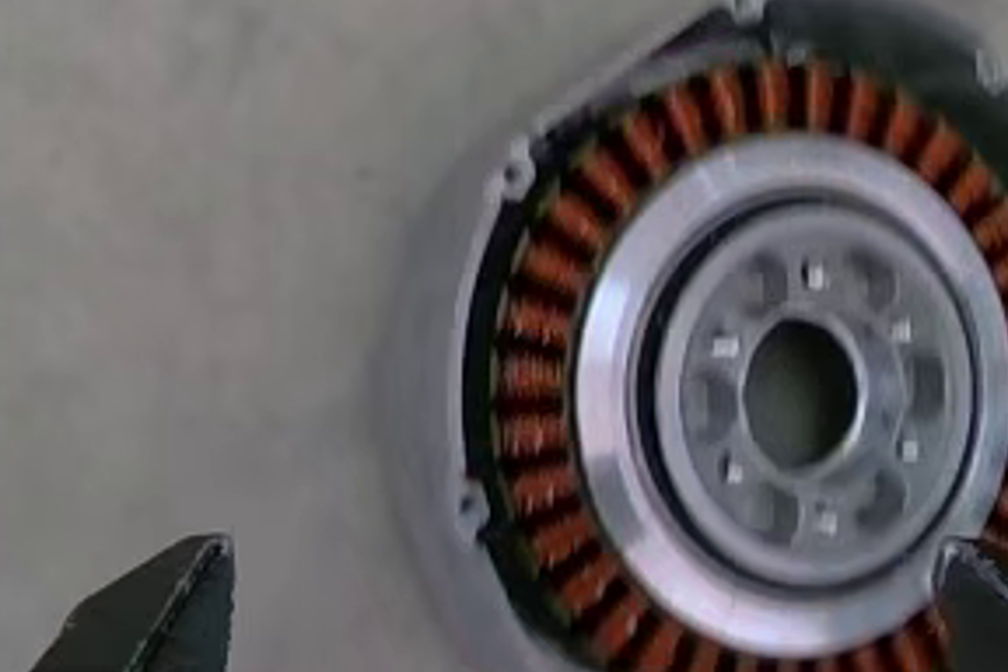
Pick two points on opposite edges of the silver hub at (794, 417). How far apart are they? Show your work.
Actual span ≈ 6.0 cm
Edges: (794, 138), (794, 656)
Span in pixels = 656 - 138 = 518 px
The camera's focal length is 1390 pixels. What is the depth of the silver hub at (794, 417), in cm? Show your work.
Depth = focal length · actual span / span in pixels = 1390 · 6.0 / 518 = 16.1 cm
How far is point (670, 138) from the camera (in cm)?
15.6
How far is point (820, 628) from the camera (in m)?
0.161
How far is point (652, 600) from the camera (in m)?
0.156
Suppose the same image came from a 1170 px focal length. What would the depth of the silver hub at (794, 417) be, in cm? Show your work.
Depth = focal length · actual span / span in pixels = 1170 · 6.0 / 518 = 13.6 cm
